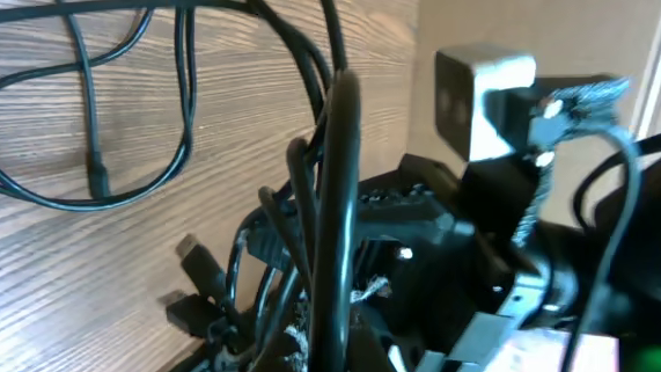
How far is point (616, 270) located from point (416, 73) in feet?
2.40

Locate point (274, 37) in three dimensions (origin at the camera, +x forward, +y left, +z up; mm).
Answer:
(416, 61, 164)

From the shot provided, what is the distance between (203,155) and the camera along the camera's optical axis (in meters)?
0.35

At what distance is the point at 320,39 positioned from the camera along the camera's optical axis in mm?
495

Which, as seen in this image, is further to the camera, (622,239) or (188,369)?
(188,369)

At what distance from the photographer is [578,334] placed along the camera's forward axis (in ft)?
0.60

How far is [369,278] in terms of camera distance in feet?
0.60

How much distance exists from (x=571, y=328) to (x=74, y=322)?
32.3cm

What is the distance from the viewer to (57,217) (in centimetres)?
25.3

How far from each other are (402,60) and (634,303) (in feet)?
2.19

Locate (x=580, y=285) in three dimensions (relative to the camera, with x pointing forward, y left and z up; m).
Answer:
(0.181, -0.122, -0.049)

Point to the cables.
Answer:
[338, 209]

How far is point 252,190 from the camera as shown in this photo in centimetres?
42.8

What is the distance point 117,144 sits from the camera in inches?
11.05

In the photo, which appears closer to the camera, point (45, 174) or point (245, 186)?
point (45, 174)

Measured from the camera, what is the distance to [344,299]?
0.233 ft

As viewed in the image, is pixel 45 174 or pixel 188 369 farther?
pixel 188 369

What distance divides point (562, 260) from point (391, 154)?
0.64 metres
